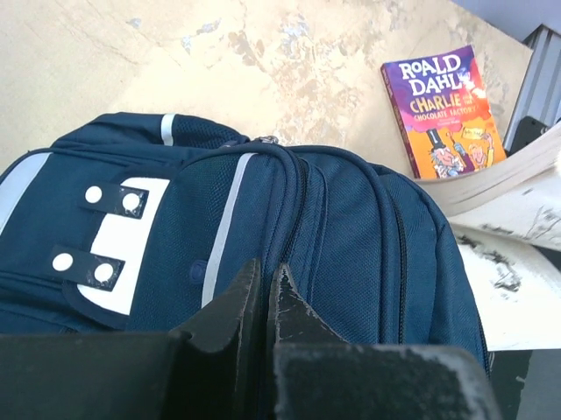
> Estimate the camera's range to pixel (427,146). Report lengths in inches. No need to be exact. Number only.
18
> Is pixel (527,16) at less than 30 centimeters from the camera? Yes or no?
No
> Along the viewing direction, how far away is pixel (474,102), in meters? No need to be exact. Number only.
0.47
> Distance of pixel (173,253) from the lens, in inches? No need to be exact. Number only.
7
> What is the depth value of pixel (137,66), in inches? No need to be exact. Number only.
17
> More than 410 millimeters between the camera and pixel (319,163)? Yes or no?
No
